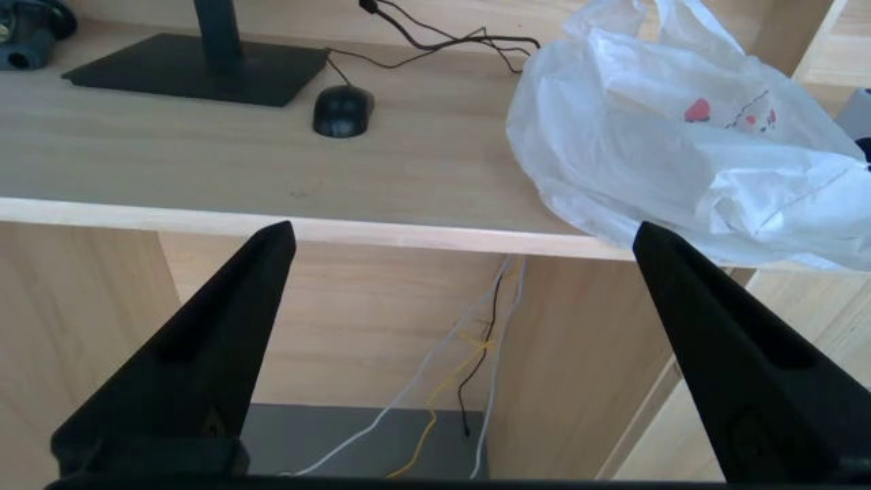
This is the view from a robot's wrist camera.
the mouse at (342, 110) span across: 0.05 m.
